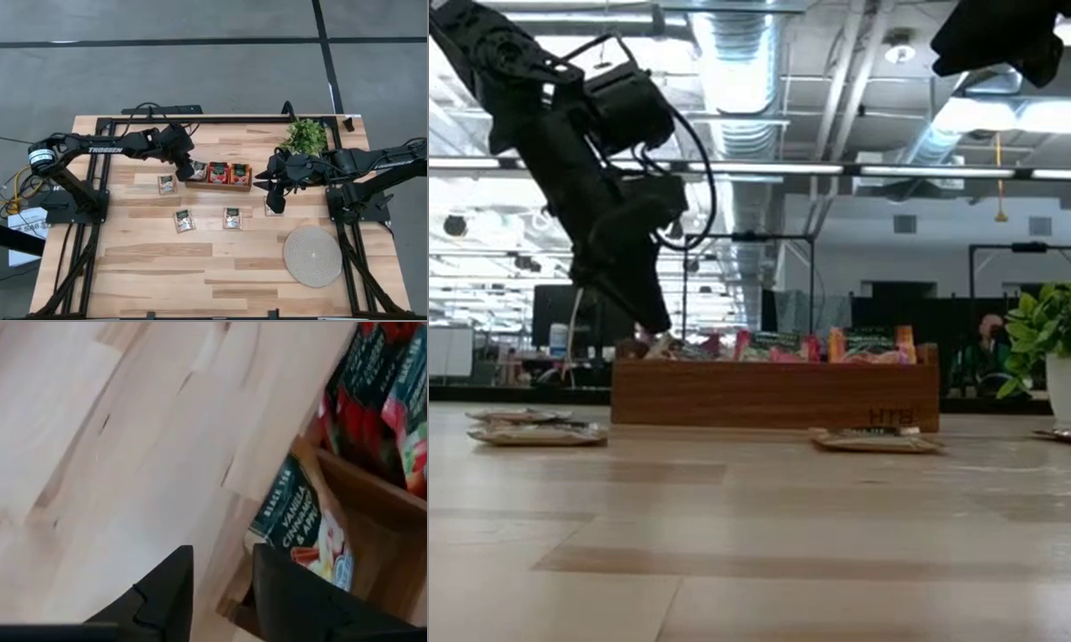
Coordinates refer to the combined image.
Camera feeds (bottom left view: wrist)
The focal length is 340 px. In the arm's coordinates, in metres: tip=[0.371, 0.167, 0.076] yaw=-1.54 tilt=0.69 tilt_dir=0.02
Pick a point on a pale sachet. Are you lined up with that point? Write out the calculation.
Pale sachet: at (305, 520)
Where the gripper would land if it went straight down: (213, 585)
Error right in the image ≈ 0.033 m
Error up in the image ≈ 0.018 m
Image right, in the arm's axes = (cos(yaw), sin(yaw)) = (cos(-1.54), sin(-1.54)) = (0.031, -1.000)
Image up, in the arm's axes = (-sin(yaw), cos(yaw)) = (1.000, 0.031)
Move = error right × image right + error up × image up = 0.033 × (0.031, -1.000) + 0.018 × (1.000, 0.031) = (0.019, -0.032) m
Target = tip + move = (0.371, 0.167) + (0.019, -0.032) = (0.390, 0.135) m
Length of the move = √(0.019² + (-0.032)²) = 0.037 m
Lined up (within 0.02 m)? 0.037 ≥ 0.02, so no
